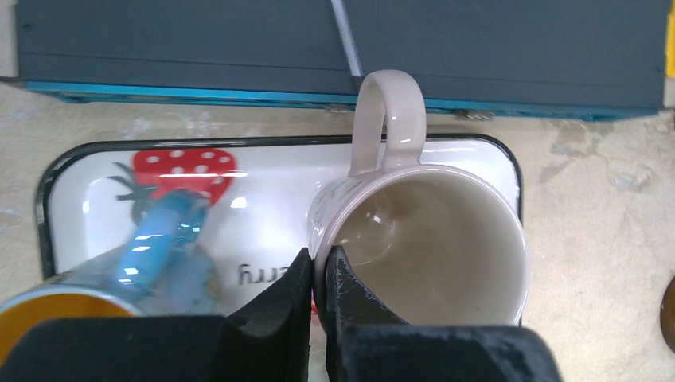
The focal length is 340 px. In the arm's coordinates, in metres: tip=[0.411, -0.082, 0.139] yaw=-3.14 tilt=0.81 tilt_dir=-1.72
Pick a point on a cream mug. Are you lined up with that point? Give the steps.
Cream mug: pixel (423, 223)
Going straight down, the gripper lands at: (307, 223)
Gap right in the image ≈ 0.059 m
Gap up in the image ≈ 0.009 m
Image right, in the arm's axes = (cos(yaw), sin(yaw)) = (cos(-3.14), sin(-3.14)) = (-1.000, -0.002)
Image up, in the arm's axes = (-sin(yaw), cos(yaw)) = (0.002, -1.000)
Move = gap right × image right + gap up × image up = 0.059 × (-1.000, -0.002) + 0.009 × (0.002, -1.000) = (-0.059, -0.009) m
New position = tip + move = (0.411, -0.082) + (-0.059, -0.009) = (0.352, -0.091) m
Distance to move = √((-0.059)² + (-0.009)²) = 0.060 m
Lined up (within 0.02 m)? 0.060 ≥ 0.02, so no
